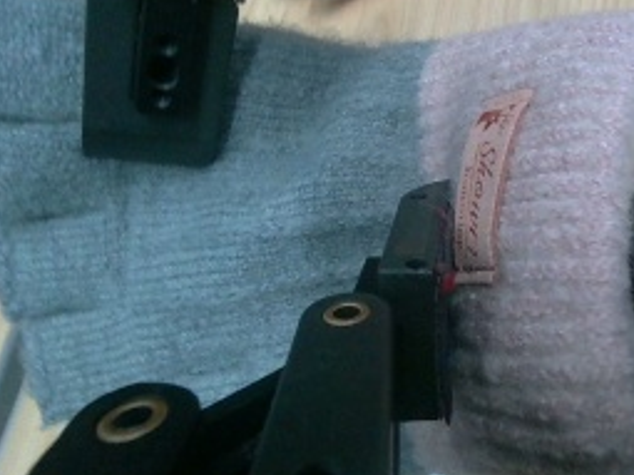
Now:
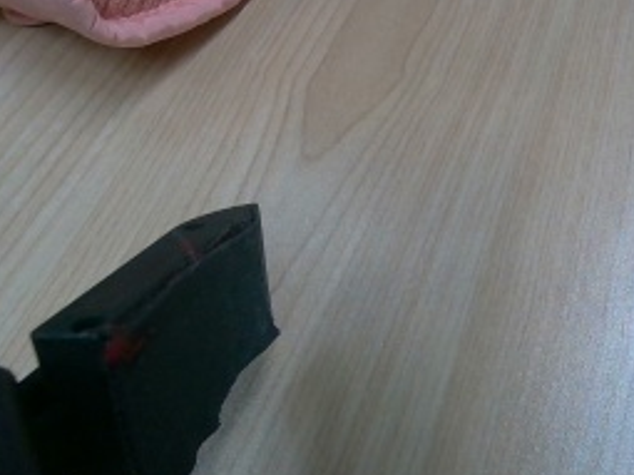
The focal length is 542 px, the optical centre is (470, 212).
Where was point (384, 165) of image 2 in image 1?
out of view
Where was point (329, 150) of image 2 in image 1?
out of view
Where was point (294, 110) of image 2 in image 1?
out of view
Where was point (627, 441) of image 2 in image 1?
out of view
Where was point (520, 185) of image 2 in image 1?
out of view
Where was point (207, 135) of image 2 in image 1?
out of view
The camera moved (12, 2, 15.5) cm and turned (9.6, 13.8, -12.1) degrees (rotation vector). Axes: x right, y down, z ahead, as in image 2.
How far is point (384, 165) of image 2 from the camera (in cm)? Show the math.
Match in image 1: out of view, so can't triangulate
Depth ≈ 12.8 cm
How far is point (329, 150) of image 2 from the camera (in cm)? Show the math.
Match in image 1: out of view, so can't triangulate
Depth ≈ 13.0 cm
